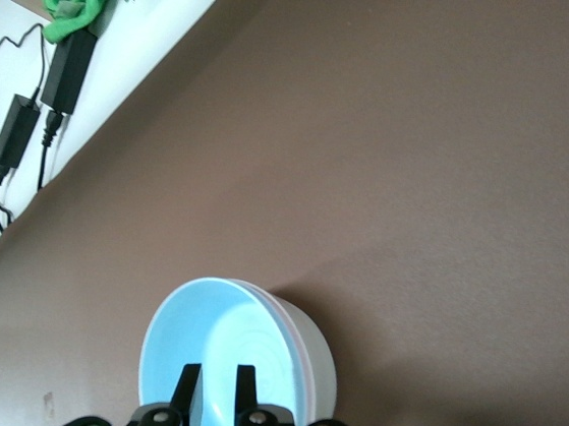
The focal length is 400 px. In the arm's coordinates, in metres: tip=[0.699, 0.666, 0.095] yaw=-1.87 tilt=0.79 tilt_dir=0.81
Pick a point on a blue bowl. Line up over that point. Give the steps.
Blue bowl: pixel (224, 367)
Where the gripper would land: (330, 369)
Error right in the picture ≈ -0.071 m
Error up in the picture ≈ -0.001 m
Picture right, in the arm's axes = (cos(yaw), sin(yaw)) = (cos(-1.87), sin(-1.87)) = (-0.295, -0.956)
Picture up, in the arm's axes = (-sin(yaw), cos(yaw)) = (0.956, -0.295)
Move = error right × picture right + error up × picture up = -0.071 × (-0.295, -0.956) + (-0.001) × (0.956, -0.295) = (0.020, 0.068) m
Target = tip + move = (0.699, 0.666) + (0.020, 0.068) = (0.719, 0.734) m
Length of the move = √(0.020² + 0.068²) = 0.071 m
Lined up before the move (within 0.02 m)? 0.071 ≥ 0.02, so no
